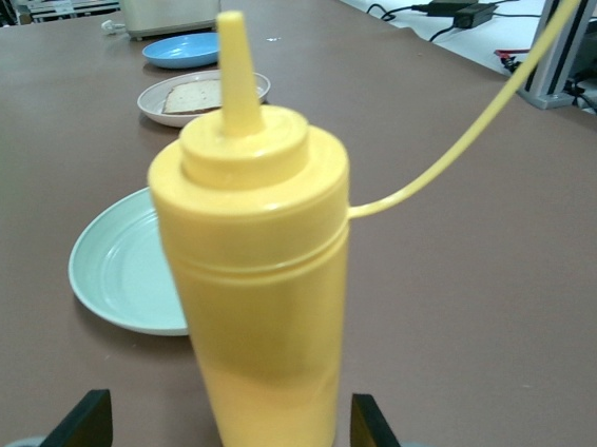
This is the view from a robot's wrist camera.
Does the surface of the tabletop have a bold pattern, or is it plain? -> The tabletop is a plain, mostly uniform brown with no bold pattern.
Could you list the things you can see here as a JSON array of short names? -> ["yellow squeeze bottle", "pale green plate", "white plate", "slice of bread", "blue plate", "brown tabletop", "black cables", "black power adapters", "metal frame post", "black gripper fingers"]
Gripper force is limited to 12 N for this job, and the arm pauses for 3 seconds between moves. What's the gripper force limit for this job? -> The gripper force limit is 12 N.
Relative to the gripper, where exactly is the upright yellow squeeze bottle @ column 254, row 286: left/right, above/below, ahead/behind? Answer in m. No need to be exact. Tell me briefly. -> Looks like 0.01 m right, 0.06 m up and 0.04 m back.
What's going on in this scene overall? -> A squeeze bottle stands close to the camera on a brown tabletop, between two dark gripper fingers. Behind it are a few plates, one holding a slice of bread, and there are cables and a metal post off to the upper right.
